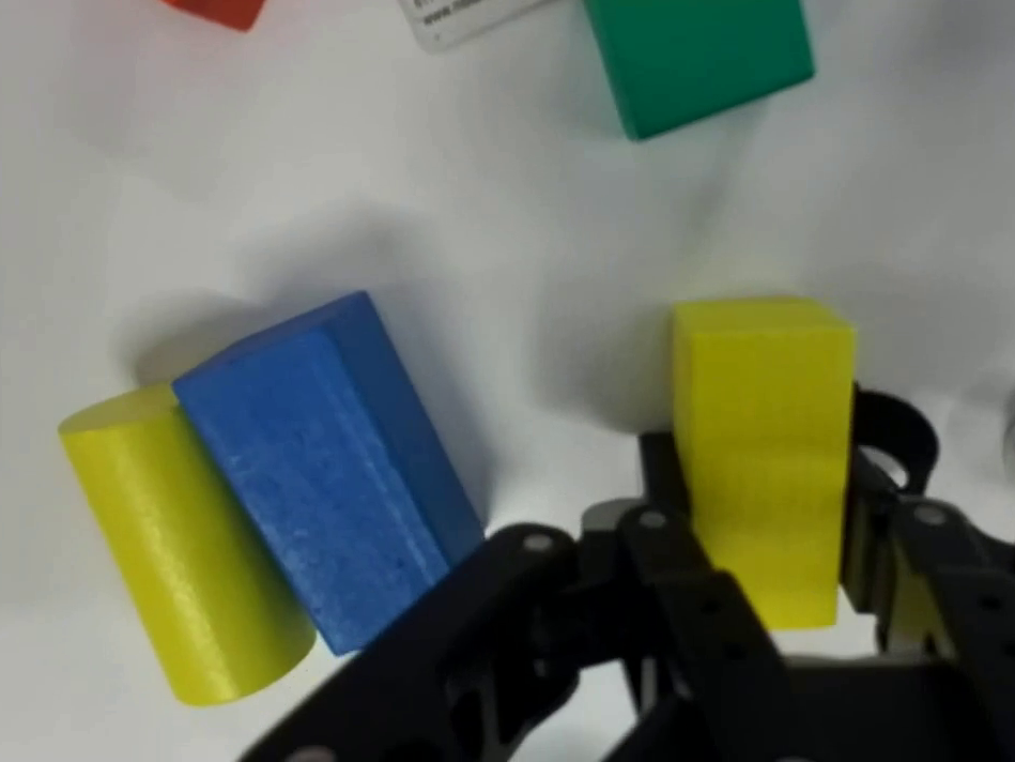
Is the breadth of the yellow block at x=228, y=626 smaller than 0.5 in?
No
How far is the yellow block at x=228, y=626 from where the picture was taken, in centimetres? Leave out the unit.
14.7
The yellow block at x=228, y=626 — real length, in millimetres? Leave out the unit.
61
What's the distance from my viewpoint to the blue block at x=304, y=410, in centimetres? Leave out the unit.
13.3
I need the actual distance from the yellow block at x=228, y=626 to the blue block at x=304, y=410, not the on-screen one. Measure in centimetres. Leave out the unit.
4.8
